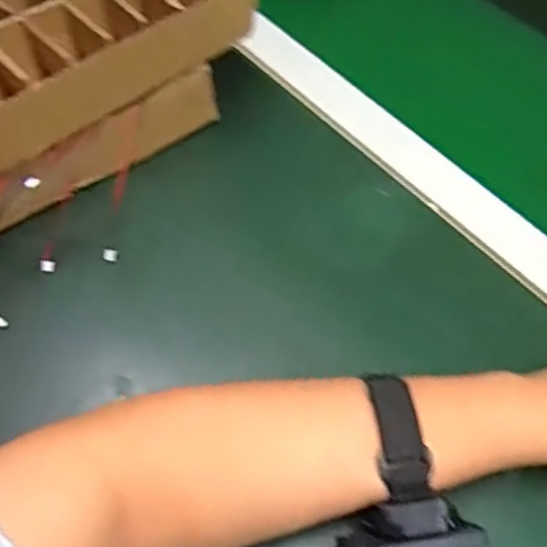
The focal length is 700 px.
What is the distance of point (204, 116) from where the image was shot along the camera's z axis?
0.528 meters

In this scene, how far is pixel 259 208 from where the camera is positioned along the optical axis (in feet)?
1.684

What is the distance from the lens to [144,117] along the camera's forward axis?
1.593 feet

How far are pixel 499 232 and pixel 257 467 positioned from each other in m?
0.248

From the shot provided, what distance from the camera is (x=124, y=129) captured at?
481mm

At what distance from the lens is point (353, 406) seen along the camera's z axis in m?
0.364

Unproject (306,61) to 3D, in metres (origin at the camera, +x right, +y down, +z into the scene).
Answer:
(0.024, -0.164, 0.549)

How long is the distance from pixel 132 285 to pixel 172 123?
0.401 ft

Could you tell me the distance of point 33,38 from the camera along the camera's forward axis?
0.466 m

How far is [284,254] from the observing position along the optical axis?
0.503 m

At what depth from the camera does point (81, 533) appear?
0.994ft

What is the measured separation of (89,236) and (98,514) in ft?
0.739

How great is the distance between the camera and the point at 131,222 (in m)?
0.492

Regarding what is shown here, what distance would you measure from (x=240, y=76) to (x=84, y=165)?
147mm

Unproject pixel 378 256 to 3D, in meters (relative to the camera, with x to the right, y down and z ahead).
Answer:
(0.073, -0.011, 0.499)

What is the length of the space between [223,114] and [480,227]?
0.685 ft

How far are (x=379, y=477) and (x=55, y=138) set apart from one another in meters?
0.294

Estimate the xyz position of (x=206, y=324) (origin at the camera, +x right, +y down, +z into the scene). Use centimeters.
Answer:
(-4.8, 3.6, 48.5)
